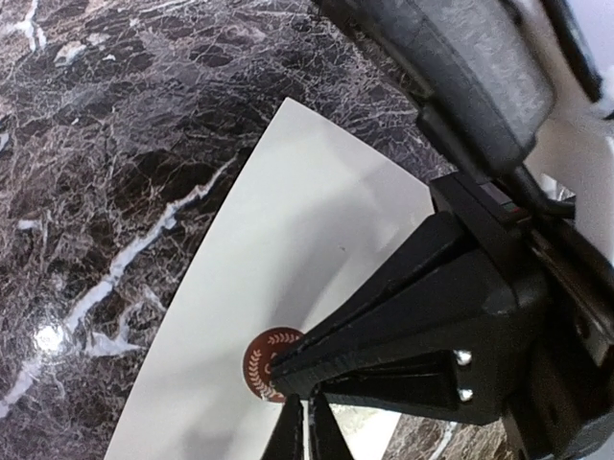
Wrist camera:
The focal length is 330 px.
To reach the round brown-red sticker seen at 271,342, the hand has to go left.
The image puts the round brown-red sticker seen at 271,342 at a depth of 11.6 centimeters.
